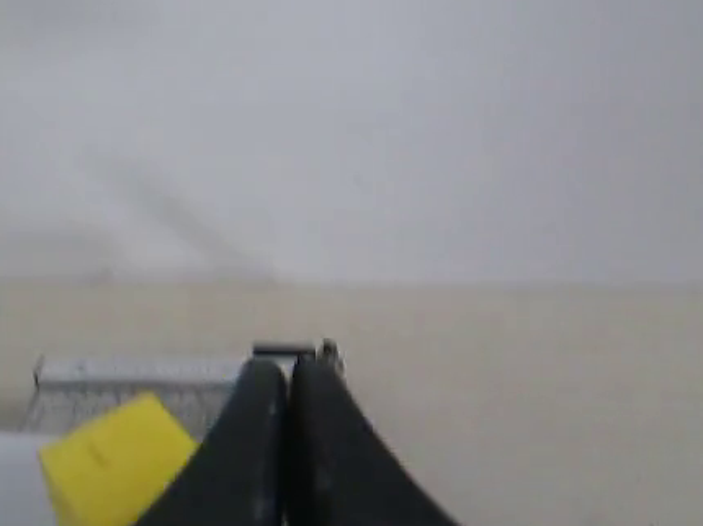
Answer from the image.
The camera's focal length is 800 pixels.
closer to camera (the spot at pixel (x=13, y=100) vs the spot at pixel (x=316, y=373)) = spot at pixel (x=316, y=373)
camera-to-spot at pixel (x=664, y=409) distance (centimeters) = 53.3
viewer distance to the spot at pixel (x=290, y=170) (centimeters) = 58.0
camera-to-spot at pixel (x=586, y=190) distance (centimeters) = 58.5
